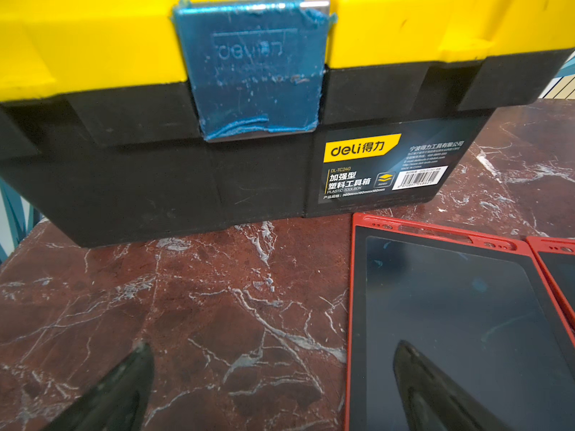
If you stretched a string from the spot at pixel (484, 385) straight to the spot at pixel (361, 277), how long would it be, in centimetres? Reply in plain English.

That's roughly 8.8 centimetres.

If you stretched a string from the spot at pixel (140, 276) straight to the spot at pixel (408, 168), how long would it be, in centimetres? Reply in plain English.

That's roughly 23.1 centimetres.

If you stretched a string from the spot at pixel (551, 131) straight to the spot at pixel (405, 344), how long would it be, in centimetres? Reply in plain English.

That's roughly 40.9 centimetres.

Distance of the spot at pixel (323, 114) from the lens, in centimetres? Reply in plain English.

Approximately 13.8 centimetres.

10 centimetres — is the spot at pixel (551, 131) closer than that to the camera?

No.

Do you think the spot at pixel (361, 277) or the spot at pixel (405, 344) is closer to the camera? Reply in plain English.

The nearer one is the spot at pixel (405, 344).

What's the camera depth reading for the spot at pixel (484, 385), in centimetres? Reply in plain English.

Roughly 15.3 centimetres.

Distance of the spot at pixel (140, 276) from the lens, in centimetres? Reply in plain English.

It's about 18.8 centimetres away.

